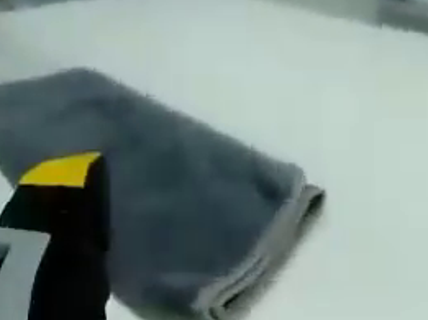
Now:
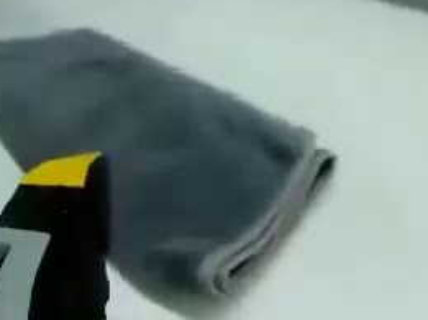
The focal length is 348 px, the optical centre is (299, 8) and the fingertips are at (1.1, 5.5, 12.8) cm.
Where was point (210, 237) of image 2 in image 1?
[204, 272]
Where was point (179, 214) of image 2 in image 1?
[175, 250]
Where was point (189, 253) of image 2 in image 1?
[185, 288]
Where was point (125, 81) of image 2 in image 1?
[121, 123]
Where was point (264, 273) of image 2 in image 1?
[257, 303]
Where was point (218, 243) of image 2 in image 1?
[213, 277]
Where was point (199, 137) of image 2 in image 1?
[192, 178]
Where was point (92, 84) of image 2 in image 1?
[90, 127]
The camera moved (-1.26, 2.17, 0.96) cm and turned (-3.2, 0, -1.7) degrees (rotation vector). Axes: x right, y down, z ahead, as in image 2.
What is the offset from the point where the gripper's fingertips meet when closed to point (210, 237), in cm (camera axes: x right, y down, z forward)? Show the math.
Match in image 1: (204, 272)
Lens distortion: too large to triangulate
Depth ≈ 15.8 cm
Right of the camera ≈ -4.9 cm
Down from the camera ≈ 12.8 cm
From the fingertips = (right, down, depth) - fingertips = (-4.9, 12.8, 15.8) - (1.1, 5.5, 12.8) = (-6.0, 7.3, 3.0) cm
If I closed now, would that point be between the fingertips? no
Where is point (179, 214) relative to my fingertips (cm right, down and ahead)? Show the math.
Match in image 1: (175, 250)
Lens distortion: too large to triangulate
Depth ≈ 17.2 cm
Right of the camera ≈ -7.1 cm
Down from the camera ≈ 12.3 cm
From the fingertips = (right, down, depth) - fingertips = (-7.1, 12.3, 17.2) - (1.1, 5.5, 12.8) = (-8.2, 6.8, 4.4) cm
If I closed now, would that point be between the fingertips? no
